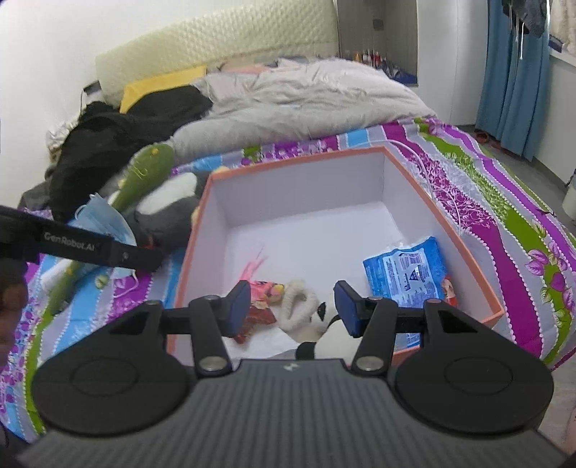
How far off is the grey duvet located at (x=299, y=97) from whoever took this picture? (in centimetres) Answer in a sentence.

That's 86.1 cm.

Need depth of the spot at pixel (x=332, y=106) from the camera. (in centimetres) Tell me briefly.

Around 78.0 cm.

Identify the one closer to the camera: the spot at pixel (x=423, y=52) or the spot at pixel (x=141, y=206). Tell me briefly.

The spot at pixel (x=141, y=206).

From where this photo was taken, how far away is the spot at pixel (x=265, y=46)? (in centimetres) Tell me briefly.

Maybe 157.9 cm.

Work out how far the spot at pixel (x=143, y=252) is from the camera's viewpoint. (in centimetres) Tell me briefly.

About 18.4 cm from the camera.

